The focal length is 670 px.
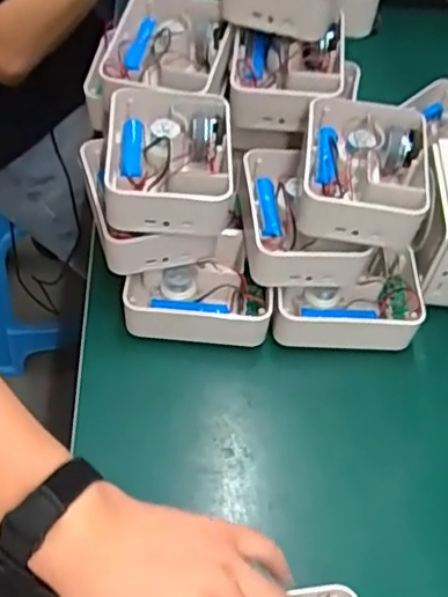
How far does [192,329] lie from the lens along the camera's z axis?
589 millimetres

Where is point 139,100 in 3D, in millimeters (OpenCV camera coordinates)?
(-73, -161, 617)

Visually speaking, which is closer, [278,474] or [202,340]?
[278,474]

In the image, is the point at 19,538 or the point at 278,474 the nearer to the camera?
the point at 19,538

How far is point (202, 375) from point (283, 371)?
0.240 feet

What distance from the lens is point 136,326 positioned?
0.589 meters

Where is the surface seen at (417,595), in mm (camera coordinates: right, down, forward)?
(152, 231, 488)

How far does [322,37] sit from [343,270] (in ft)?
0.748

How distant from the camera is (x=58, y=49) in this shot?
900 mm

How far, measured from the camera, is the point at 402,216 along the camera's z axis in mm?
554

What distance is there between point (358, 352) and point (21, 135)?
2.185 ft

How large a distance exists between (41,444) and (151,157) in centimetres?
29.3

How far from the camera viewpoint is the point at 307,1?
65.0cm

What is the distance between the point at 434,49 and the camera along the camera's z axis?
37.15 inches

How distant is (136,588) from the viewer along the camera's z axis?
33.8 centimetres

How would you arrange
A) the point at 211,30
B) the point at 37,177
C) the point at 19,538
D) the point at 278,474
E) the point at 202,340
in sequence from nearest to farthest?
1. the point at 19,538
2. the point at 278,474
3. the point at 202,340
4. the point at 211,30
5. the point at 37,177

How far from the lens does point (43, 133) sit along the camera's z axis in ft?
3.407

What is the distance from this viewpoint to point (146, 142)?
59.3 centimetres

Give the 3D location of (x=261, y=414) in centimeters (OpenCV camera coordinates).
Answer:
(3.2, 10.2, 56.3)

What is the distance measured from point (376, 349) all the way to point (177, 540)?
0.312 m

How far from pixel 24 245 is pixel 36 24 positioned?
0.379 meters

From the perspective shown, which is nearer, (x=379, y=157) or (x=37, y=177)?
(x=379, y=157)

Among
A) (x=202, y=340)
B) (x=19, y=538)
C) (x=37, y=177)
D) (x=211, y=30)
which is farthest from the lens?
(x=37, y=177)
